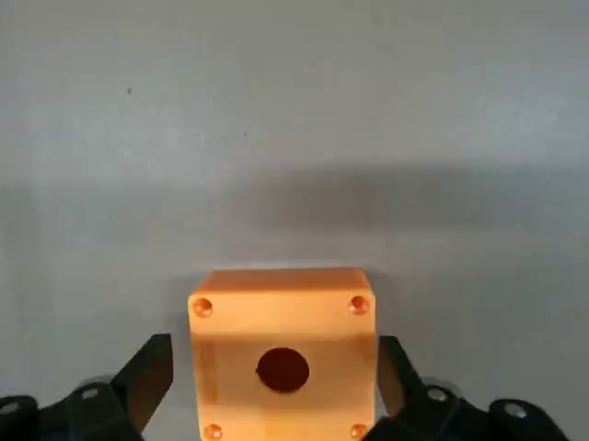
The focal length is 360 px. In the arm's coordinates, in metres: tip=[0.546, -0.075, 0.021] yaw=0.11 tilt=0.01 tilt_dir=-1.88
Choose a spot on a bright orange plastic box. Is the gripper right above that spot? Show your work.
Bright orange plastic box: pixel (282, 354)
Spot straight below the gripper: (277, 341)
Gap right in the image ≈ 0.003 m
Gap up in the image ≈ -0.004 m
Image right, in the arm's axes = (cos(yaw), sin(yaw)) = (cos(0.11), sin(0.11)) = (0.994, 0.110)
Image up, in the arm's axes = (-sin(yaw), cos(yaw)) = (-0.110, 0.994)
Move = gap right * image right + gap up * image up = 0.003 * (0.994, 0.110) + (-0.004) * (-0.110, 0.994) = (0.003, -0.004) m
Goal = tip + move = (0.546, -0.075) + (0.003, -0.004) = (0.549, -0.079) m
Distance to move = sqrt(0.003^2 + (-0.004)^2) = 0.005 m
Lined up (within 0.02 m)? 0.005 < 0.02, so yes
